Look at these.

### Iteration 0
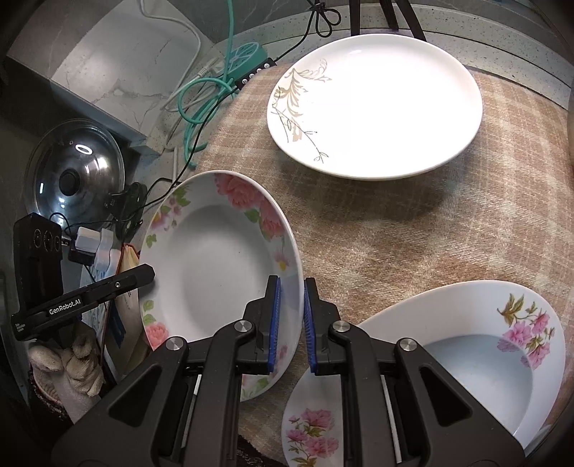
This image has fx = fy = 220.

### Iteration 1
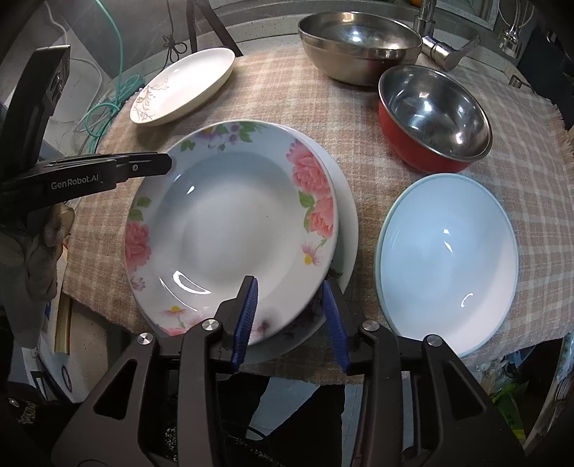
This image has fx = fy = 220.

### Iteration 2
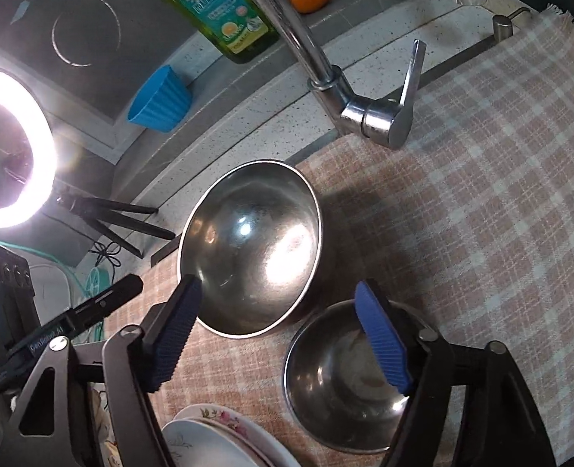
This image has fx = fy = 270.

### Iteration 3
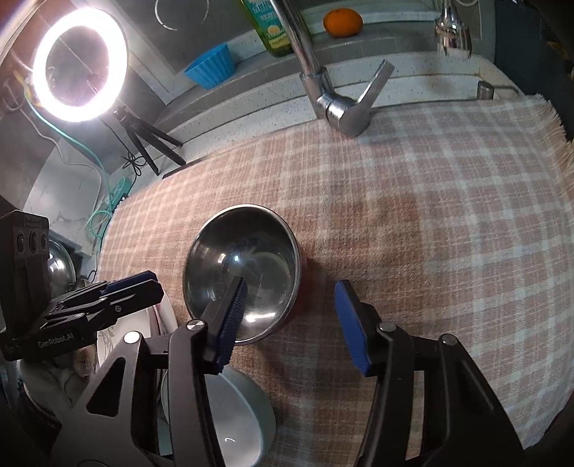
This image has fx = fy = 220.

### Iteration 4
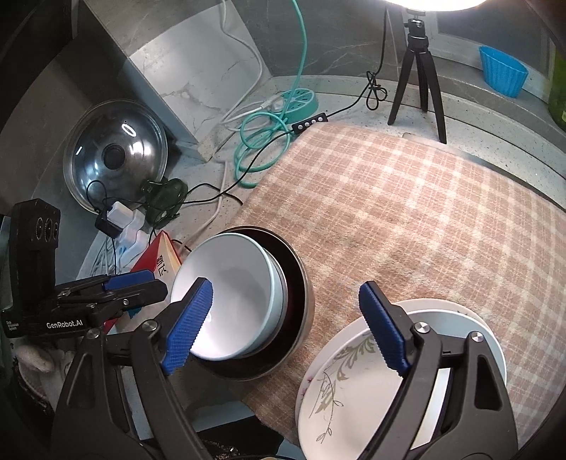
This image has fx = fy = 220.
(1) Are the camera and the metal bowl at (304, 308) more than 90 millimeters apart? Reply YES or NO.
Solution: YES.
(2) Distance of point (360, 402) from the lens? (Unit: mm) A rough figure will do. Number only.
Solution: 132
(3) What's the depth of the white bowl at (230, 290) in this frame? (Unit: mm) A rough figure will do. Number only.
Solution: 187
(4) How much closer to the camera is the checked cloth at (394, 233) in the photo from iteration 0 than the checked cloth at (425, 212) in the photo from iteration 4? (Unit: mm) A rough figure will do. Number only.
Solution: 86
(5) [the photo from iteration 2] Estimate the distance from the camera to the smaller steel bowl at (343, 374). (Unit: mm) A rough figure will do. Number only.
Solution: 175
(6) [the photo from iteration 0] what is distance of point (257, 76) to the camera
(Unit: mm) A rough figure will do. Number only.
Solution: 246
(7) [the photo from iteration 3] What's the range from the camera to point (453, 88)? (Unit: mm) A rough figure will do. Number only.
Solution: 243
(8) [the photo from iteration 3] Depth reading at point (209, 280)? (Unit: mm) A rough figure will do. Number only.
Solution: 189
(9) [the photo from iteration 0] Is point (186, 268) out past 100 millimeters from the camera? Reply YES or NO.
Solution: YES.
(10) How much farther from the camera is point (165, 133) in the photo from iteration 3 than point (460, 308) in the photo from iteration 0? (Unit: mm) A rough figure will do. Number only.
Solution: 357
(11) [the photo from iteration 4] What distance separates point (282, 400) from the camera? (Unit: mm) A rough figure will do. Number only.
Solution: 176
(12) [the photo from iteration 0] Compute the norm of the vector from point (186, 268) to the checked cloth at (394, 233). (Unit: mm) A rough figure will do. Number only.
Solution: 174
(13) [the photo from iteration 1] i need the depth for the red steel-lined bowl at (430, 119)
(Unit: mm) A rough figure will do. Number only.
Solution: 163
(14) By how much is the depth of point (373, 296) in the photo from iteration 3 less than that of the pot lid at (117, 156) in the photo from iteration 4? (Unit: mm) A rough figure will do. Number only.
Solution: 217
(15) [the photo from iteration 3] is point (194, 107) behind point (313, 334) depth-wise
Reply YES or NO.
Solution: YES.
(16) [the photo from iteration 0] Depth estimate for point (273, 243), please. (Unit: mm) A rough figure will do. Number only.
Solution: 133
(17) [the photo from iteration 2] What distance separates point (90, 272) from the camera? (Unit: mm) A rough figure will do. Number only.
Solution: 551
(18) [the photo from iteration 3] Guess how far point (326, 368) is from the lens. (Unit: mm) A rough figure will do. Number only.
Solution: 153
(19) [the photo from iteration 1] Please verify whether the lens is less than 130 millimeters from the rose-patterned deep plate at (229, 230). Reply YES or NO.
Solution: NO.
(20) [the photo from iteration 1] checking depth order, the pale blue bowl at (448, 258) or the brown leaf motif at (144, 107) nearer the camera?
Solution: pale blue bowl
